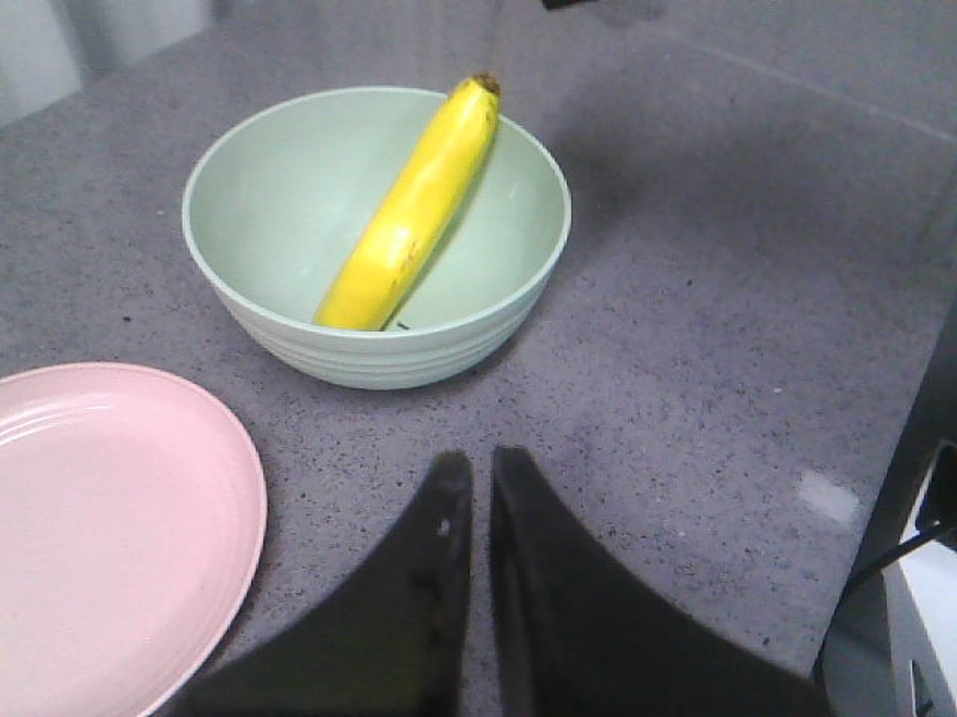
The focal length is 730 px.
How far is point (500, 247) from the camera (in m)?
0.44
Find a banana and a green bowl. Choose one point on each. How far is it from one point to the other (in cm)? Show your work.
Banana: at (399, 238), depth ≈ 40.3 cm
Green bowl: at (280, 200), depth ≈ 44.5 cm
Difference in the image plane ≈ 8.1 cm
Depth difference = 44.5 − 40.3 = 4.2 cm
Straight-line distance = √(difference in the image plane² + depth difference²) = √(8.1² + 4.2²) = 9.1 cm
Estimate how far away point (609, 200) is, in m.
0.55
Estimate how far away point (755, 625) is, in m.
0.35
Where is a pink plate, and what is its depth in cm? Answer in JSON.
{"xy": [135, 489], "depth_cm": 35.9}
